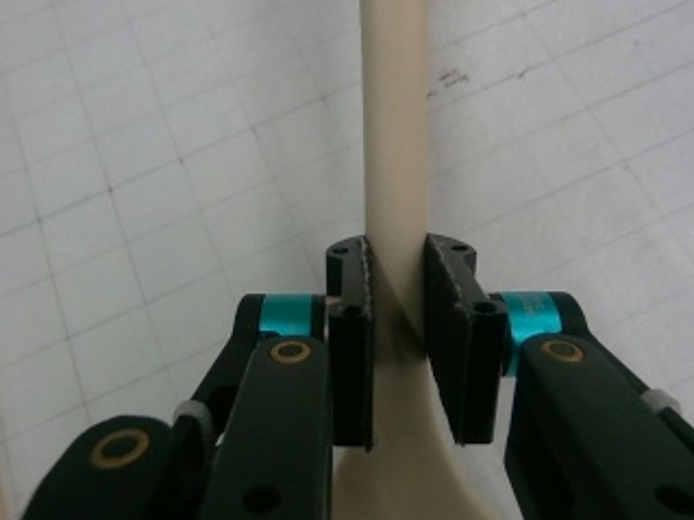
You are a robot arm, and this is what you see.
- which one is more distant point (618,153) or point (501,355)
= point (618,153)
- I need to know which is nearer the camera, point (468,186) or point (81,40).
= point (468,186)
- Based on this photo, what's the distance between point (503,475) and point (682,64)? (in m)
= 0.132
- I want to know how far point (682,64) is from the camera. (in m)
= 0.142
